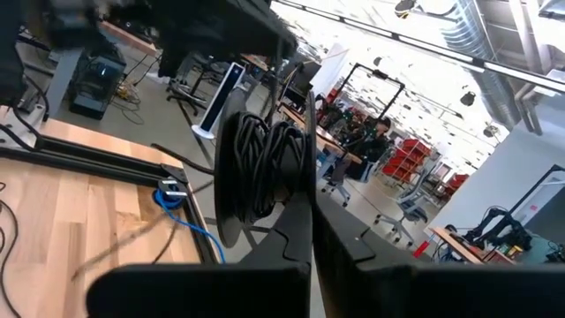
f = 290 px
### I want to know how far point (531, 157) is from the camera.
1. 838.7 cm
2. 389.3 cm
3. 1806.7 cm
2

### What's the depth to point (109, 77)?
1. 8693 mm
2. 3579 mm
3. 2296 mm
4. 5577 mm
3

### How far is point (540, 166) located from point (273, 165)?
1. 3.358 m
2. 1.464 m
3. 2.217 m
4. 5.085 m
4

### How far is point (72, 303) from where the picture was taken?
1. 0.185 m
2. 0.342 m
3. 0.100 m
2

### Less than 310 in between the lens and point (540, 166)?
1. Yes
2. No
1

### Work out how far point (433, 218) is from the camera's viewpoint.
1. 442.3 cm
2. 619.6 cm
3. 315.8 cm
1

